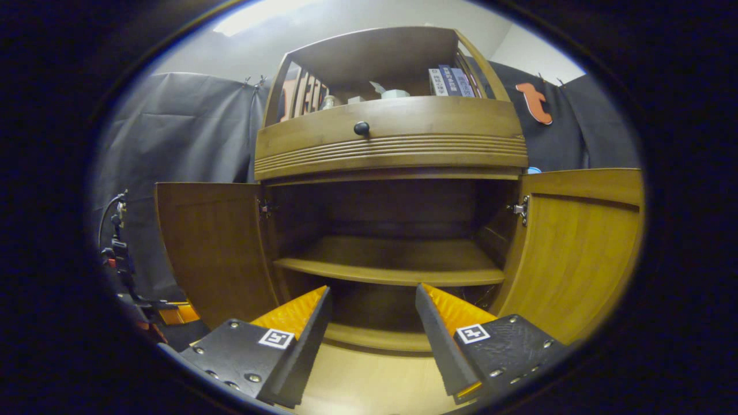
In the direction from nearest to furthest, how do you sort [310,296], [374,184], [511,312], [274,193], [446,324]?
[446,324] < [310,296] < [511,312] < [274,193] < [374,184]

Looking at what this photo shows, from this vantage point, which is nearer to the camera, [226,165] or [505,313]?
[505,313]

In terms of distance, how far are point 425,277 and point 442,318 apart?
0.839ft

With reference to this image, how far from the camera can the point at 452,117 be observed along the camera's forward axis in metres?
0.240

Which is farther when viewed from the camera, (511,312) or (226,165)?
(226,165)

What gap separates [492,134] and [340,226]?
612 mm

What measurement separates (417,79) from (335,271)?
815 millimetres

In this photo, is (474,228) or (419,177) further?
(474,228)

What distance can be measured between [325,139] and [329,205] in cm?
43.7

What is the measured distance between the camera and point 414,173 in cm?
28.1

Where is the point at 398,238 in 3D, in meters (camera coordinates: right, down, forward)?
(0.096, 0.102, 0.606)

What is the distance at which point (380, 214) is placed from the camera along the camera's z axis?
0.662 m

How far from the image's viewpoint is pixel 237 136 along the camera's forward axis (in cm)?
74.9

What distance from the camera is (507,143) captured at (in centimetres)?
21.5

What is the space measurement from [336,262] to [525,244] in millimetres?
393

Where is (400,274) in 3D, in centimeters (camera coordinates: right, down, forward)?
(6.2, 14.3, 35.4)

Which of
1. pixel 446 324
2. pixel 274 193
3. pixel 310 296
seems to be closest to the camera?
pixel 446 324

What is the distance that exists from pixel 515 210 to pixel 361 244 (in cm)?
43.3

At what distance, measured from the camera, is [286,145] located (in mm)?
335

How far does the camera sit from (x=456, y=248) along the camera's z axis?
0.479 meters

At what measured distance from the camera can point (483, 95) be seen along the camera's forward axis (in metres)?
0.322

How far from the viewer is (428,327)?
0.101 metres

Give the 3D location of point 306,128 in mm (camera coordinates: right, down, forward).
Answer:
(-125, -187, 319)
